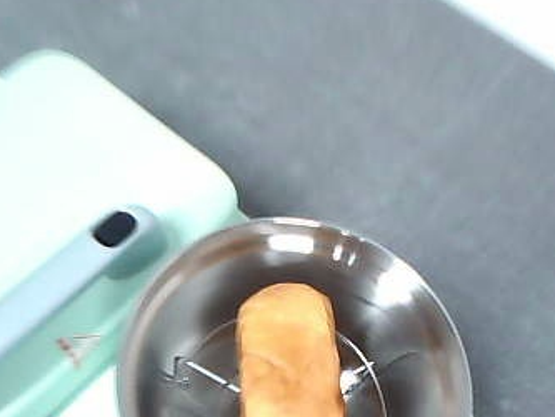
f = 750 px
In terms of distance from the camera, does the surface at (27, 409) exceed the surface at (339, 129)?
No.
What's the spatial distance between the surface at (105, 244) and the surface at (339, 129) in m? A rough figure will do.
0.28 metres.
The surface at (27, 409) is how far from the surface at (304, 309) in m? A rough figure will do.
0.14 metres.
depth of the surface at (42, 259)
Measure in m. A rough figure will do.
0.39 metres.
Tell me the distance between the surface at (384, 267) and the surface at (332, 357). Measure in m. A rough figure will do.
0.05 metres.
